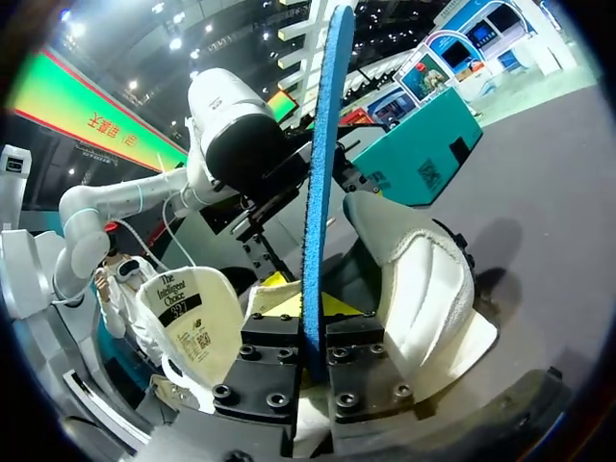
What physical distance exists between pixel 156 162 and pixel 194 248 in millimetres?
4447

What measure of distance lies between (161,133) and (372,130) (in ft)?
19.269

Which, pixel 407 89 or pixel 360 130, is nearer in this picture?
pixel 360 130

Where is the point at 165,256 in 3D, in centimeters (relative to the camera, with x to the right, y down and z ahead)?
(-203.8, 47.9, 226.4)

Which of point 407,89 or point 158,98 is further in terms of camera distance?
point 407,89

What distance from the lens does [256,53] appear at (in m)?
4.438

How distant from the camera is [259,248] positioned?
0.181m

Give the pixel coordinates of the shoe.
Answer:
(429, 279)

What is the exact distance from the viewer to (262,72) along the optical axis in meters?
5.239

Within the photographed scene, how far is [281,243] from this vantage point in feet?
8.376

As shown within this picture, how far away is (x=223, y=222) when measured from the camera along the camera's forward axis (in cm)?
252.3

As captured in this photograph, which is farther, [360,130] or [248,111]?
[360,130]

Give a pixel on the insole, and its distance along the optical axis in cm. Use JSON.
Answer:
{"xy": [320, 172], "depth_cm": 7.6}

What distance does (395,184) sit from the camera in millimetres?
365

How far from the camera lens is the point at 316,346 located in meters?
0.077

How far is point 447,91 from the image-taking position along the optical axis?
320mm

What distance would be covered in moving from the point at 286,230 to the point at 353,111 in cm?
614.7

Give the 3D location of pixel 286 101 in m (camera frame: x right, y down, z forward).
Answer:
(-0.927, -4.278, 6.330)

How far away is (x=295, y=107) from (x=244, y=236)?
7.544 meters

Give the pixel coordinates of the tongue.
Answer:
[192, 322]
